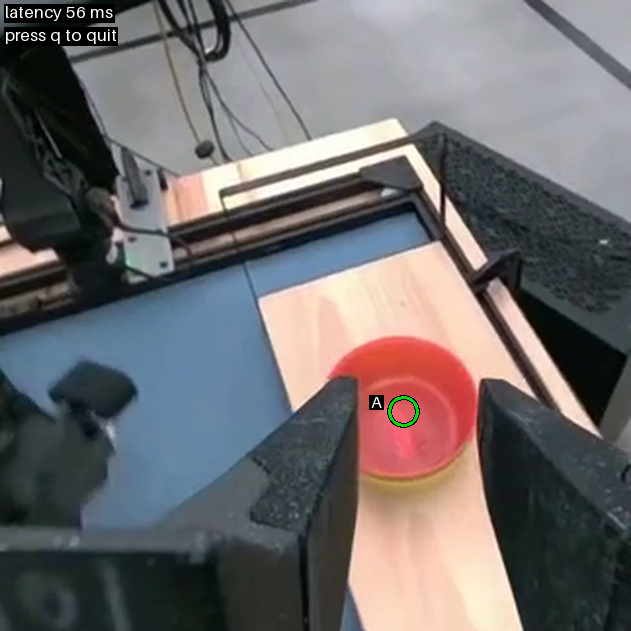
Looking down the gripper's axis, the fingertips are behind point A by 34.7 centimetres.
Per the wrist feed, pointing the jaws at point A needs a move down.
